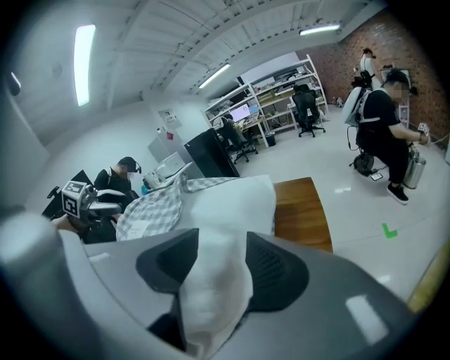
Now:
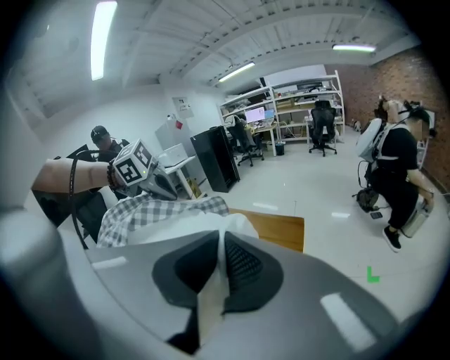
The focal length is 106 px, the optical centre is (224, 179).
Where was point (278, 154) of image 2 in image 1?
[270, 145]
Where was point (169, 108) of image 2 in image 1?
[157, 122]
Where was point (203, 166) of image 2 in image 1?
[202, 170]
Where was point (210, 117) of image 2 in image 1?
[198, 124]
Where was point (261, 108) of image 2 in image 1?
[245, 105]
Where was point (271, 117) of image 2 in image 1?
[255, 112]
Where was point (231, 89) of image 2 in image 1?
[212, 93]
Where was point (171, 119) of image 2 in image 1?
[161, 131]
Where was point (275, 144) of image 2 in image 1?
[265, 136]
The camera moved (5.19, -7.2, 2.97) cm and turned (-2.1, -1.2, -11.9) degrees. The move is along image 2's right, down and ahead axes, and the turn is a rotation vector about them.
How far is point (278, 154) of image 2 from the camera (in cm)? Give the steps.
Match in image 1: (270, 145)
Lens distortion: small
With the camera's turn undone = (270, 145) rotated by (2.1, 1.2, 11.9) degrees = (280, 151)
Disparity in y = 151 − 154 = -3 px, too small to triangulate
Estimated depth ≈ 233.4 cm
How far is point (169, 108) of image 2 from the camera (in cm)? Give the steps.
Match in image 1: (157, 122)
Lens distortion: too large to triangulate
Estimated depth ≈ 203.2 cm
